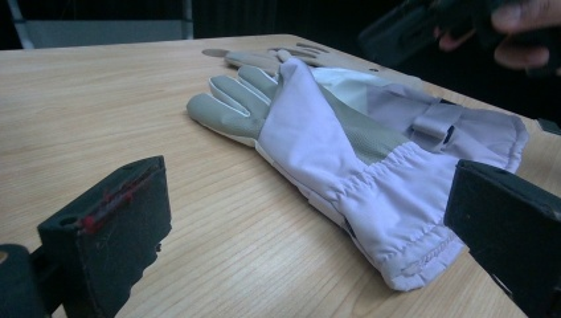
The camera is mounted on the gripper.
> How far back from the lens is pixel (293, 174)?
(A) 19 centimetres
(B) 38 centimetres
(A)
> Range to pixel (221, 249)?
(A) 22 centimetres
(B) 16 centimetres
(B)
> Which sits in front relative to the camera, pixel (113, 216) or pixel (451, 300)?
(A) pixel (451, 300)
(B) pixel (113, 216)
(B)
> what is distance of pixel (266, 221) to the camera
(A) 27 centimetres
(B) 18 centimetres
(B)
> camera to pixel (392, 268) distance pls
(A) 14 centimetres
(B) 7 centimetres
(A)
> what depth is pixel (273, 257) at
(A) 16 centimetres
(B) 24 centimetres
(A)
